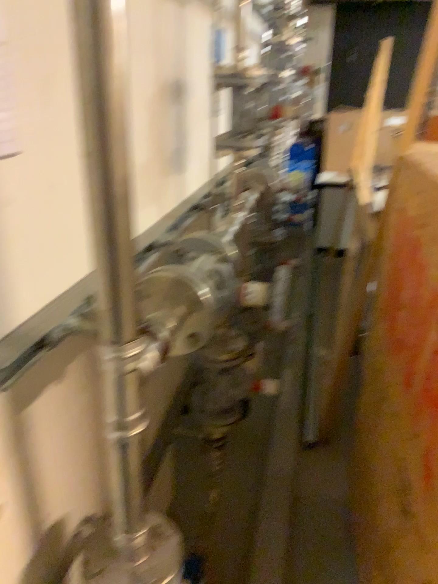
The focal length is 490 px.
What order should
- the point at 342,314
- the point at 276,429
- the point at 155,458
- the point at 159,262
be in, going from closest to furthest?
1. the point at 159,262
2. the point at 155,458
3. the point at 342,314
4. the point at 276,429

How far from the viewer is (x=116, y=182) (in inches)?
27.5

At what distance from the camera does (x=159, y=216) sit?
56.5 inches

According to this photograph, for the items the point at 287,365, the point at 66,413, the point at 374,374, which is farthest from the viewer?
the point at 287,365

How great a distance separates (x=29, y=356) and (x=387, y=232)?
1.01 meters

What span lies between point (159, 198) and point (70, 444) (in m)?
0.73

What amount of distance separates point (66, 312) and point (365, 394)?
1.02 meters

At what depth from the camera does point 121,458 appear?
1.23 meters

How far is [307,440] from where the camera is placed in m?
2.43

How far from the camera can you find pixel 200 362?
1429 millimetres

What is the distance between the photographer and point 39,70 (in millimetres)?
754

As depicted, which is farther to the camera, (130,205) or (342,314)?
(342,314)

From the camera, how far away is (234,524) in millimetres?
1917

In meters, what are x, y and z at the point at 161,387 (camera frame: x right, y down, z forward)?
(-0.16, 0.30, 1.43)

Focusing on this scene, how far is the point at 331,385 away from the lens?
7.84ft

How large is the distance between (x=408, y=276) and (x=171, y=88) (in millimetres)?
900

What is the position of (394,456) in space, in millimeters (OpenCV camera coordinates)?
(407, 393, 1125)

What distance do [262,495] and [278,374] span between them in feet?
2.71

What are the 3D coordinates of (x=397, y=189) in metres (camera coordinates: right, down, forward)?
(0.49, -0.27, 1.35)

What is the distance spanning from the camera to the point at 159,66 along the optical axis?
4.45ft

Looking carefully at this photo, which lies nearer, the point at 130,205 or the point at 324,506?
the point at 130,205

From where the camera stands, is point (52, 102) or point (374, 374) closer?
point (52, 102)

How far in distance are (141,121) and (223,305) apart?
553 mm
